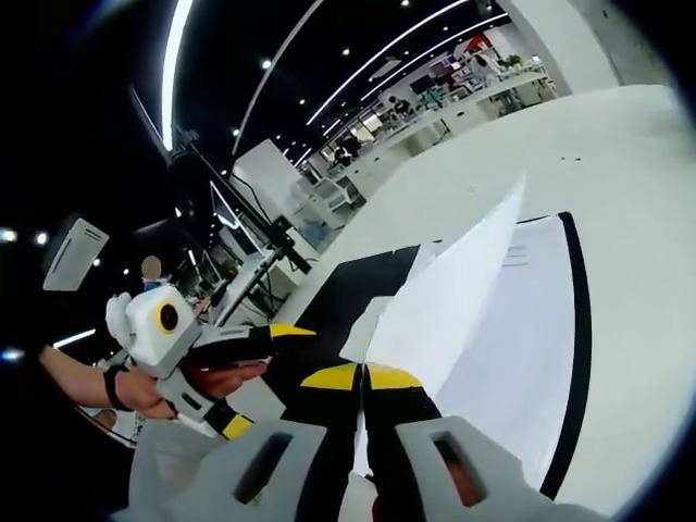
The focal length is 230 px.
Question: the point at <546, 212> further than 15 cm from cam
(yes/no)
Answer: Yes.

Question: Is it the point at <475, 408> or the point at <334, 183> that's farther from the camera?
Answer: The point at <334, 183>.

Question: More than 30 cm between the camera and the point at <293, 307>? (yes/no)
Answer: Yes.

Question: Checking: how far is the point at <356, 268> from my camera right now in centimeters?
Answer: 47.7 cm.

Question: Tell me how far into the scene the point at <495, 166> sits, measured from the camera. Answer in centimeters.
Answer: 38.7 cm.

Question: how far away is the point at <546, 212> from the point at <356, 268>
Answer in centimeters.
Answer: 36.5 cm.

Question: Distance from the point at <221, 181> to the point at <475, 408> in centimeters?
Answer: 78.9 cm.

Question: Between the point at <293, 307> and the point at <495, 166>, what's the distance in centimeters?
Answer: 57.2 cm.

